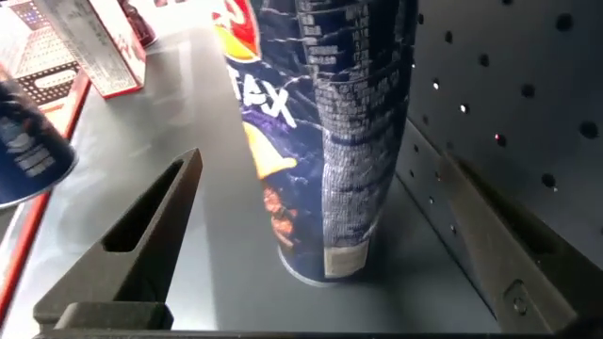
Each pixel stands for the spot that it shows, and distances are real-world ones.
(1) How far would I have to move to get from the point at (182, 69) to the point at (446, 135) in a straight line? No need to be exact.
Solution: 340 mm
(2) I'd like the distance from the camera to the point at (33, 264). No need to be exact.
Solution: 235 mm
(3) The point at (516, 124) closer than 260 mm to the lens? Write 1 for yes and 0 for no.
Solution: 1
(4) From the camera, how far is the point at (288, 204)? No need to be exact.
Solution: 145 mm
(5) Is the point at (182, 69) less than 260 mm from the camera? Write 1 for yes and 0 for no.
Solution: 0
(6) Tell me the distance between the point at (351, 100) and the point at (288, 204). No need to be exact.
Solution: 66 mm
